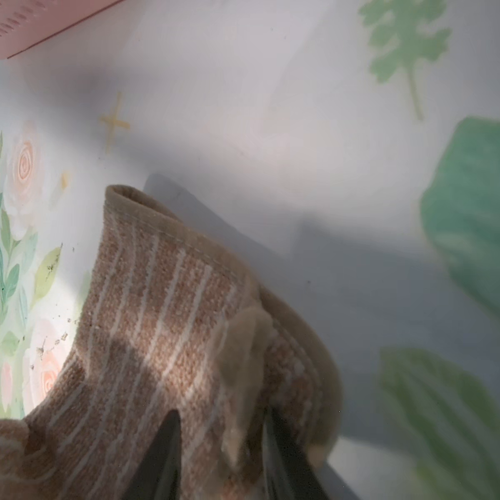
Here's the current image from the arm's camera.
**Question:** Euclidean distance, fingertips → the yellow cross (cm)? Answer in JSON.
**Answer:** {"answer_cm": 15.6}

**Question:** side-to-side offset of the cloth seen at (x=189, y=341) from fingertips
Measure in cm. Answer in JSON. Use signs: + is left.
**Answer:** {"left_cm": 0.9}

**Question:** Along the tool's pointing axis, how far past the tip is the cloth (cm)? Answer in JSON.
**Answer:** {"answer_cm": 1.9}

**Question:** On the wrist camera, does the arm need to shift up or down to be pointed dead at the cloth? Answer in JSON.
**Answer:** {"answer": "up"}

